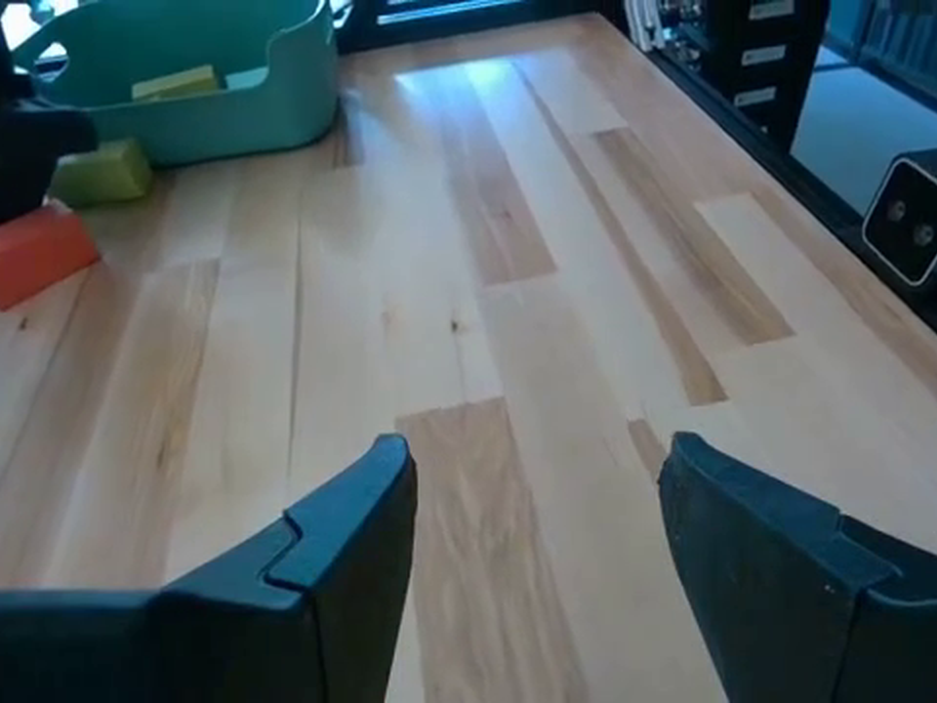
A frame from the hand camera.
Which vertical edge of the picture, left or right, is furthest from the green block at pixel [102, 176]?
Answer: right
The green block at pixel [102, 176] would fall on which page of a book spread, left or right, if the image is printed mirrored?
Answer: right
